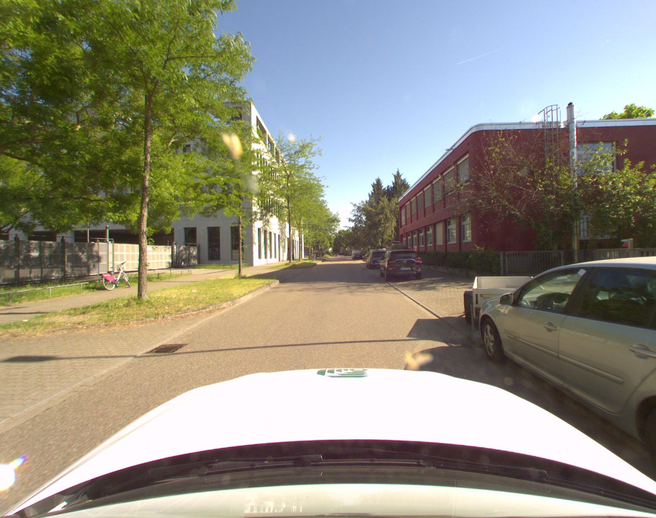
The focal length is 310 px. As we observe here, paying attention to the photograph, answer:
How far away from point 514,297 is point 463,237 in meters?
19.2

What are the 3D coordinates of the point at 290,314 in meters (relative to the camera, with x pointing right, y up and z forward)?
(-0.92, -1.36, 7.85)

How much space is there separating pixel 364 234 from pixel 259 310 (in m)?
47.9

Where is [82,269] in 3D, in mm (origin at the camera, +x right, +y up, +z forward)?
(-15148, -639, 19819)

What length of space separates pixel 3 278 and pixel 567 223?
1066 inches

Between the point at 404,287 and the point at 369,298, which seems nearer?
the point at 369,298

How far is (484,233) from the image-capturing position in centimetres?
1800

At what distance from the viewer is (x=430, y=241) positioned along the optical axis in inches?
1203

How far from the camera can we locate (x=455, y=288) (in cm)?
1160

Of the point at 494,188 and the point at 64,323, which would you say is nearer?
the point at 64,323

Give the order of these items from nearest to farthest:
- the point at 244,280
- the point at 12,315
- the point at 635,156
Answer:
the point at 12,315 → the point at 244,280 → the point at 635,156

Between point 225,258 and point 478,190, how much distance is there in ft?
89.7

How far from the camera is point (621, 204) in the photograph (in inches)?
500

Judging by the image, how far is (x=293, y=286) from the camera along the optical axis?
14.6 metres

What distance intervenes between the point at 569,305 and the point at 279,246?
49.4m

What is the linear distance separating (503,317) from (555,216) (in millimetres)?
14680

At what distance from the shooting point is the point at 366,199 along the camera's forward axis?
195ft

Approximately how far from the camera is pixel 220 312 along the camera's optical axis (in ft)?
28.4

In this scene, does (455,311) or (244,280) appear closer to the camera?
(455,311)

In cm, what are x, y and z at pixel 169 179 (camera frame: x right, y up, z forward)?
(-429, 213, 853)

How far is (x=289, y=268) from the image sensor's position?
99.3 feet

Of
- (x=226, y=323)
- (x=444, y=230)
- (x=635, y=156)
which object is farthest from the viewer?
(x=444, y=230)

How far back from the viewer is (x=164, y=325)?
7028 millimetres
